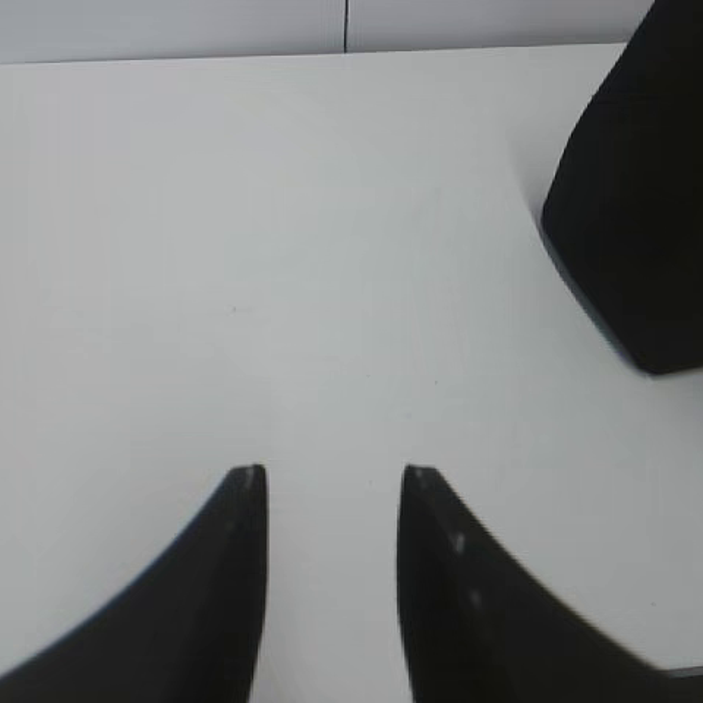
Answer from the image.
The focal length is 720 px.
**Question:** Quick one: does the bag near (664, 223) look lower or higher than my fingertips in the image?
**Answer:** higher

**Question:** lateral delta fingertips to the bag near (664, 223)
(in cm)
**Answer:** 17.4cm right

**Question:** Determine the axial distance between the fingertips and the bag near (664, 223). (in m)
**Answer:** 0.273m

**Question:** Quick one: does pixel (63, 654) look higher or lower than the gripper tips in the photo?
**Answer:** lower

